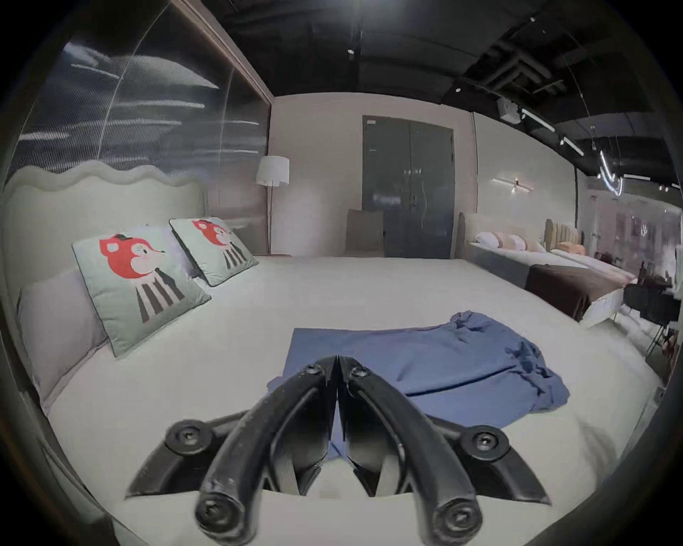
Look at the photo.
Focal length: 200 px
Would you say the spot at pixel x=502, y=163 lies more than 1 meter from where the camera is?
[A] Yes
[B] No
A
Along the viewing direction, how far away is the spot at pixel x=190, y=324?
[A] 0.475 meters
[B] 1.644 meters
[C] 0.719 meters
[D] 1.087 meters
A
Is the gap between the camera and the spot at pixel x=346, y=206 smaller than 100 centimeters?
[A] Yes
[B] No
B
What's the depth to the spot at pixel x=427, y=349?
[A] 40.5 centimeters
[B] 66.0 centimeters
A
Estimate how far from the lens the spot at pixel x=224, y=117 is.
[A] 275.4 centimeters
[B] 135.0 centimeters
B
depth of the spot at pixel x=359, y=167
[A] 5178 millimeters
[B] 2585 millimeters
B
